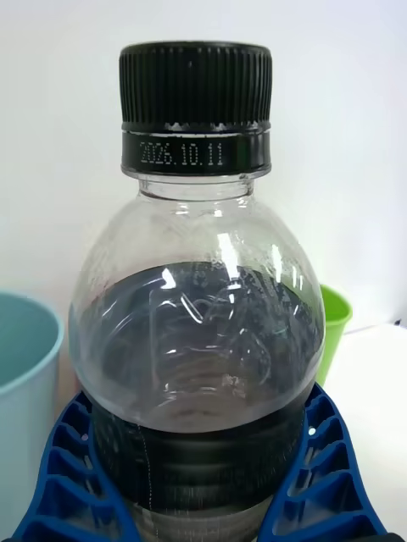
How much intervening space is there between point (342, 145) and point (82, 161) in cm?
41.2

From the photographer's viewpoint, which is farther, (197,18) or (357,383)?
(357,383)

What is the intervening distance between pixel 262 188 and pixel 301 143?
9.1cm

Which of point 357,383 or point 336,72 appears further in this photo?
point 357,383

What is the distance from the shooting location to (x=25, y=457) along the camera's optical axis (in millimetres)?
228

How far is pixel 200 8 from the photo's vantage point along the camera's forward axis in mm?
367

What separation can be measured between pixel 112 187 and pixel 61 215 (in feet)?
0.214

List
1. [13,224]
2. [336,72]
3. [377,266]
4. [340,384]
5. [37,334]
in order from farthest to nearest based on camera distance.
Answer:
[377,266] → [340,384] → [336,72] → [13,224] → [37,334]

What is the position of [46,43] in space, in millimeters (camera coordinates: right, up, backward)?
(-146, 214, -308)

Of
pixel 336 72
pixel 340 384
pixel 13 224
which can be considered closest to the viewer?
pixel 13 224

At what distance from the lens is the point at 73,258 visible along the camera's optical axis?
1.298 ft

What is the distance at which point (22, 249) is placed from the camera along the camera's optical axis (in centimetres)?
36.4

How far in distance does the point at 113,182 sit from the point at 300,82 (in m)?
0.297

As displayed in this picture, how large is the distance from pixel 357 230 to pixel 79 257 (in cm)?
52.6

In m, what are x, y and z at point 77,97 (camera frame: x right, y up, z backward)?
(-0.127, 0.178, -0.336)

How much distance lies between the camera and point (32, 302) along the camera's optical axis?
295 mm

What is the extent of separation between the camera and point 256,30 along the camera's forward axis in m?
0.404

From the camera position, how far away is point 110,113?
35.6 cm

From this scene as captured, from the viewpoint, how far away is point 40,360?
0.962ft

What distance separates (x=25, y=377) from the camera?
8.03 inches

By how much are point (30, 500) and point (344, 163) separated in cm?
60.1

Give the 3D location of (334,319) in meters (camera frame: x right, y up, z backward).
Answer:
(0.163, -0.058, -0.410)

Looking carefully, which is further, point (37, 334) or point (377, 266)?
point (377, 266)
